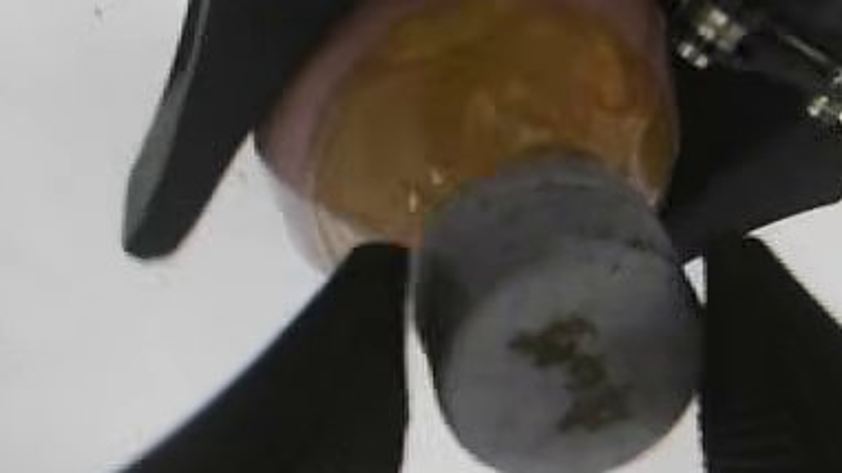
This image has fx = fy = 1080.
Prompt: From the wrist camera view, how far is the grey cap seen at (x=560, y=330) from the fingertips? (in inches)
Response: 0.8 inches

